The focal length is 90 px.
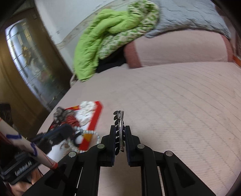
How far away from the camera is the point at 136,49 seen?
0.483 m

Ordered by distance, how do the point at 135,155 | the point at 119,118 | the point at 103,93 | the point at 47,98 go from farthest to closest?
the point at 47,98
the point at 103,93
the point at 119,118
the point at 135,155

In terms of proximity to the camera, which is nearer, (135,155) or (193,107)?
(135,155)

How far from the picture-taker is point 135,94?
13.03 inches

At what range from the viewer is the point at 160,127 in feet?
0.656

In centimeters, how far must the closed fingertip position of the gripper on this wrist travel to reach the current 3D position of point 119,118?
1.6

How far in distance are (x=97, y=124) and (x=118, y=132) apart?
0.188 metres

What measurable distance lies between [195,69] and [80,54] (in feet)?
2.592

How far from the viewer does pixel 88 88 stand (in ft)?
1.793

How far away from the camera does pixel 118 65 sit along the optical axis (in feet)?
2.048

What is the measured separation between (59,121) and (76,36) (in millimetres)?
1001

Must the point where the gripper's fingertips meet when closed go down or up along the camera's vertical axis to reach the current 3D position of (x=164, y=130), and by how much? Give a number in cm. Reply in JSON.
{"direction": "down", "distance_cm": 2.4}

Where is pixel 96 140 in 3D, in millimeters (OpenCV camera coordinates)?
(-65, 104, 246)

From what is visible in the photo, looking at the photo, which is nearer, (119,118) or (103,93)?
(119,118)

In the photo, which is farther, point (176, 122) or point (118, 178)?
point (176, 122)

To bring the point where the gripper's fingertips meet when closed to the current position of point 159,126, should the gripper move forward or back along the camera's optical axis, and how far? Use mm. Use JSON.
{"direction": "forward", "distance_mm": 73}

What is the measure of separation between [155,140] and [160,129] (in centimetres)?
3.2

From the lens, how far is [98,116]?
0.311 m

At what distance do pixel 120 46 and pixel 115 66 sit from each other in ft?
0.501

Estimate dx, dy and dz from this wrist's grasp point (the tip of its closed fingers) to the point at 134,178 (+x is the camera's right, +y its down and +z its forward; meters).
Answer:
(0.029, 0.106, 0.005)

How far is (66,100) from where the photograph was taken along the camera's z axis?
0.592m

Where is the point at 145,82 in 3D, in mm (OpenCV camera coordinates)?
(109, -89, 365)

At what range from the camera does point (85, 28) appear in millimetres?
692

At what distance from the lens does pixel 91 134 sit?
255 mm

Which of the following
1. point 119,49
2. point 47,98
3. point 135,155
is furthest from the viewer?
point 47,98

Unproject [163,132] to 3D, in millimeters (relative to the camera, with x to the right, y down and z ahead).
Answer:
(101, 65, 187)

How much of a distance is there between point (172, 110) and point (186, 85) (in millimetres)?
130
